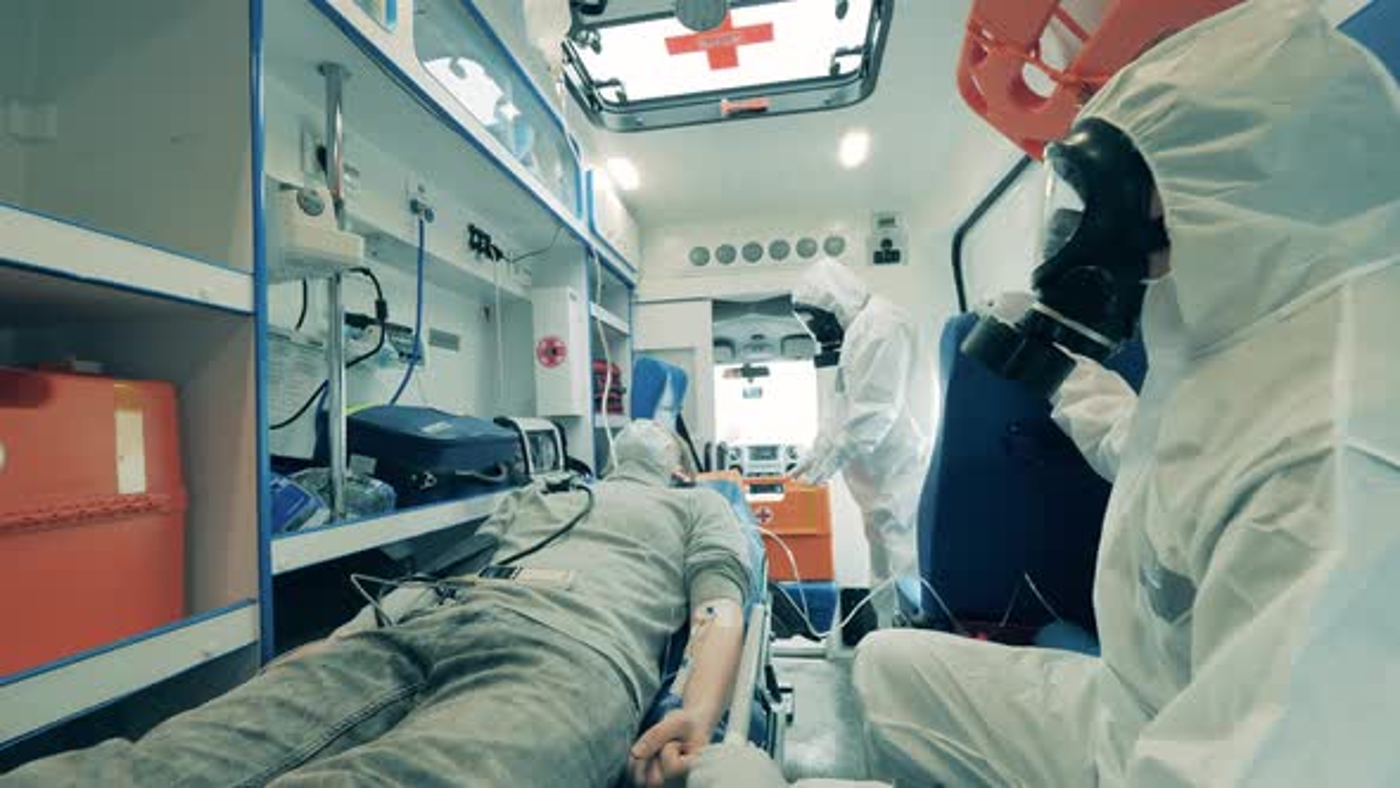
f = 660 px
**How much farther into the scene does the person in white hazmat suit at 869,416 lie than the spot at 174,157 in mm? Roughly is fine.**
Estimated 1430 millimeters.

**How far is the black medical bag from where the picture was taken in mm? Roughly is fine.**
Looks like 1633 millimeters.

**what depth is the spot at 1370,361 at
Use mm. Roughly is fine.**
Depth: 817 millimeters.

